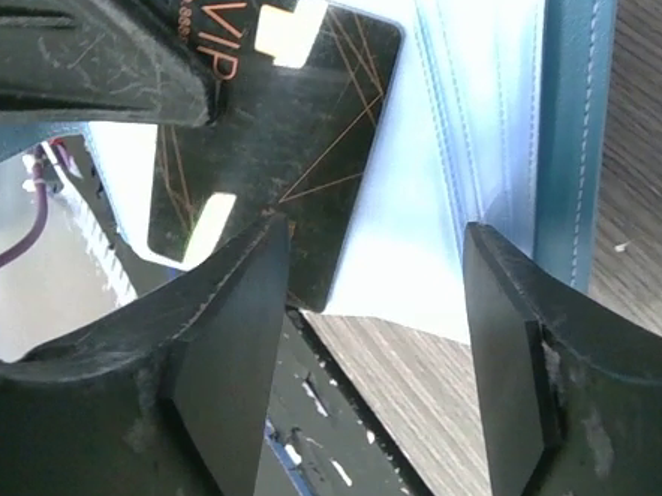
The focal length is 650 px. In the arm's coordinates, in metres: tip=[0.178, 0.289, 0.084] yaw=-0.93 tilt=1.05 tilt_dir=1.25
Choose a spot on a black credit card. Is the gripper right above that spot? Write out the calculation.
Black credit card: pixel (297, 53)
Spot straight below the gripper: (386, 229)
Offset right in the image ~ -0.011 m
Offset up in the image ~ 0.041 m
Image right, in the arm's axes = (cos(yaw), sin(yaw)) = (cos(-0.93), sin(-0.93)) = (0.598, -0.802)
Image up, in the arm's axes = (-sin(yaw), cos(yaw)) = (0.802, 0.598)
Move = offset right * image right + offset up * image up = -0.011 * (0.598, -0.802) + 0.041 * (0.802, 0.598) = (0.026, 0.033) m
Goal = tip + move = (0.178, 0.289) + (0.026, 0.033) = (0.204, 0.322) m
Distance to move = sqrt(0.026**2 + 0.033**2) = 0.042 m
Lined up (within 0.02 m)? 0.042 >= 0.02, so no
